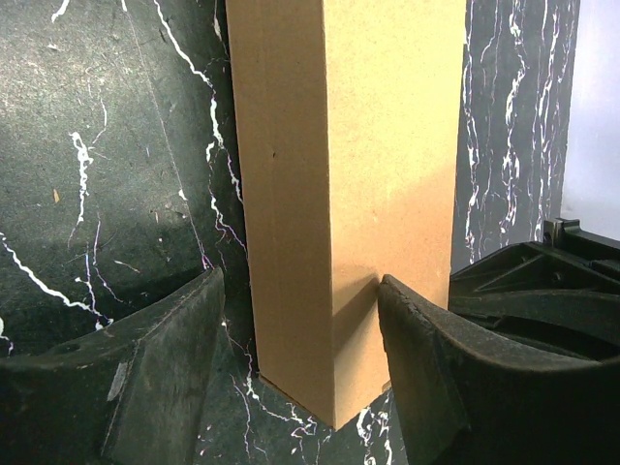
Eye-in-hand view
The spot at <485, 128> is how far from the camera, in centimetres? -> 33.0 cm.
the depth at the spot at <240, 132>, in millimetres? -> 146 mm.
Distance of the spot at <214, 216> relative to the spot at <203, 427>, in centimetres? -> 9.3 cm.
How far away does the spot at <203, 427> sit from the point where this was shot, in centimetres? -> 16.5 cm.
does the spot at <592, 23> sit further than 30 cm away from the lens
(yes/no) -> Yes.
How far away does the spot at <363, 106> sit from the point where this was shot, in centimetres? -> 12.4 cm.
